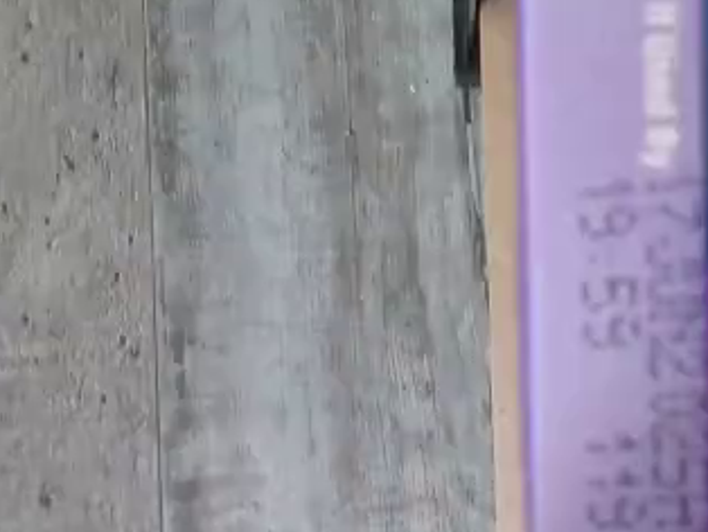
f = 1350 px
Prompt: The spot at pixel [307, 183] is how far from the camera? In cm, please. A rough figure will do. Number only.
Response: 37

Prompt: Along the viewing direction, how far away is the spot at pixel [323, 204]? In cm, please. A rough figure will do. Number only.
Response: 37

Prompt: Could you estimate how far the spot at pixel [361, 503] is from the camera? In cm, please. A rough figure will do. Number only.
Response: 37

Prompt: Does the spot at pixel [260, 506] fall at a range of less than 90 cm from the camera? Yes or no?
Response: yes

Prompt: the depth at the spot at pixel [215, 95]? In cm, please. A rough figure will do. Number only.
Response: 37

